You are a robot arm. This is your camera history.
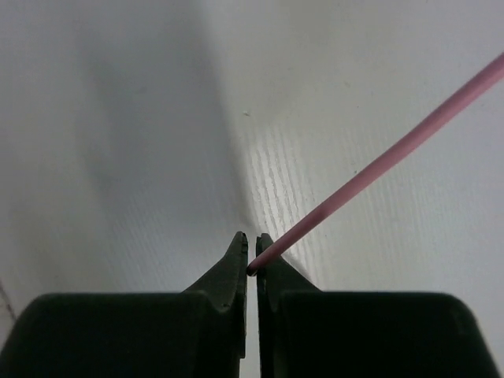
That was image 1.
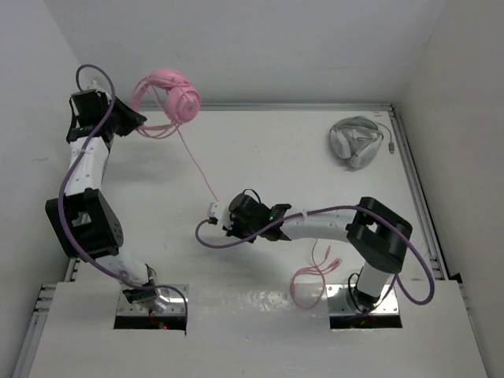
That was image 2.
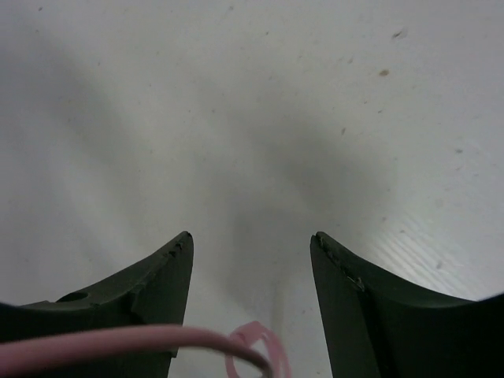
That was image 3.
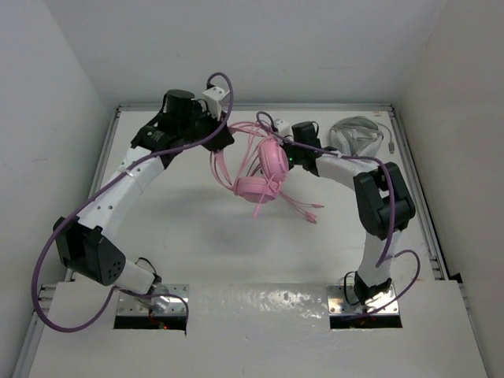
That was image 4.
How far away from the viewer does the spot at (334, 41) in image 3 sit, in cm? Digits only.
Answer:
21.9
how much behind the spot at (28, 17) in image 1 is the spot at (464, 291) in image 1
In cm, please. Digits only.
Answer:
6.4
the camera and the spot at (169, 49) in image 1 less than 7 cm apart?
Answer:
No.
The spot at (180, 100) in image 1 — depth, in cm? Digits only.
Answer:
16.9
